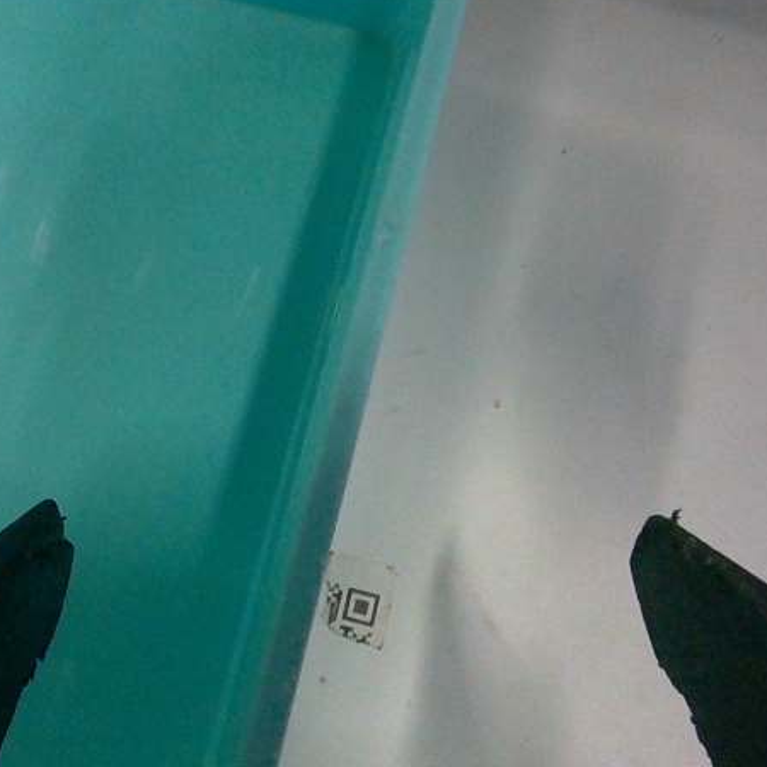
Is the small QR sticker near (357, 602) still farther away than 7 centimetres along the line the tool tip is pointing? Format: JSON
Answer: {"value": false}
